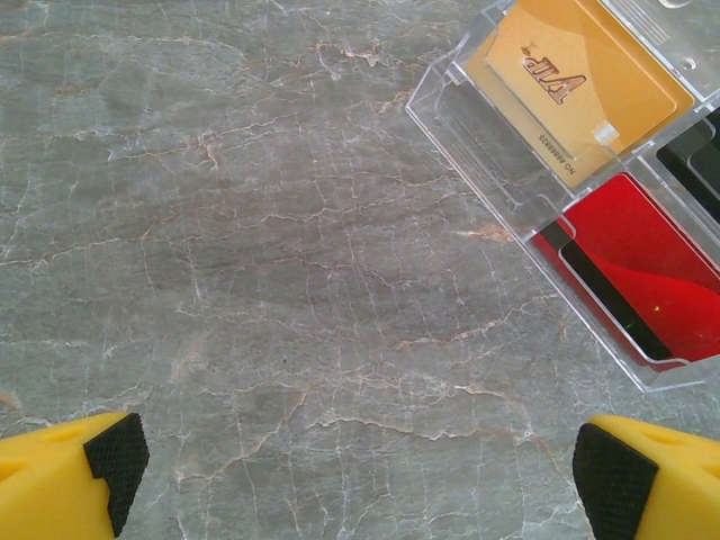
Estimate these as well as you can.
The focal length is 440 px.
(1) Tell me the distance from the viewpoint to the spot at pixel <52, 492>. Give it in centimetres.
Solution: 6.7 centimetres
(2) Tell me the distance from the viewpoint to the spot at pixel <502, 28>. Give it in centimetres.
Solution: 21.4 centimetres
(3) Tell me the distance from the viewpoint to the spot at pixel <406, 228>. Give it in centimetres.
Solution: 22.7 centimetres
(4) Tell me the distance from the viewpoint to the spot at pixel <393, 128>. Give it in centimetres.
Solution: 24.4 centimetres
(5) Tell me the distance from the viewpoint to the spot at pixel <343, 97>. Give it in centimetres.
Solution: 24.5 centimetres
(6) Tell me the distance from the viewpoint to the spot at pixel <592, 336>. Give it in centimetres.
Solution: 22.7 centimetres
